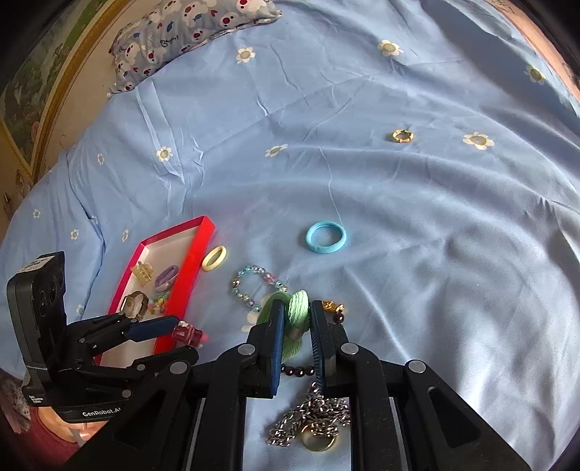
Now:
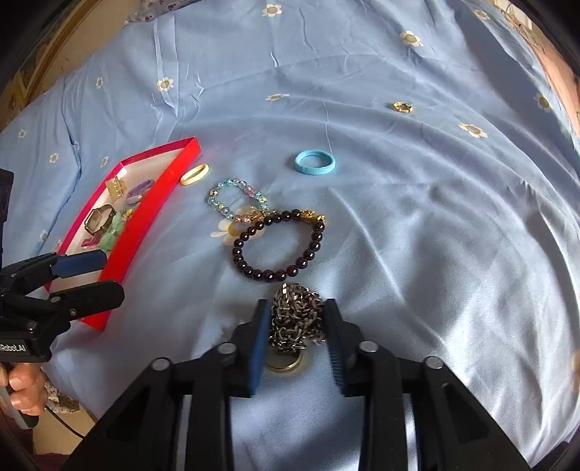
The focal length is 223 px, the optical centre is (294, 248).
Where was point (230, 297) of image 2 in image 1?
hidden
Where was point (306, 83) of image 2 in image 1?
[301, 128]
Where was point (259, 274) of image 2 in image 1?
[291, 371]
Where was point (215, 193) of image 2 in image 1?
[237, 282]
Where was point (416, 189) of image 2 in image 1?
[431, 249]
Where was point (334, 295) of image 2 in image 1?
hidden
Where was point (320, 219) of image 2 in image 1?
[339, 310]
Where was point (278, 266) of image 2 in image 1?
[307, 360]
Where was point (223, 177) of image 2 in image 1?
[242, 263]
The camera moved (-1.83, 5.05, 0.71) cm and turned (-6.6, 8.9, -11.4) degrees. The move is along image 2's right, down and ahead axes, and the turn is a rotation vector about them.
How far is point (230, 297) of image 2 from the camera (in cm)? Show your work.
In image 1: hidden, so can't triangulate
Depth by eye ≈ 13.7 cm
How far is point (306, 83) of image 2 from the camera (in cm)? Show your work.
In image 1: (301, 128)
Lens distortion: too large to triangulate
Depth by eye ≈ 33.9 cm
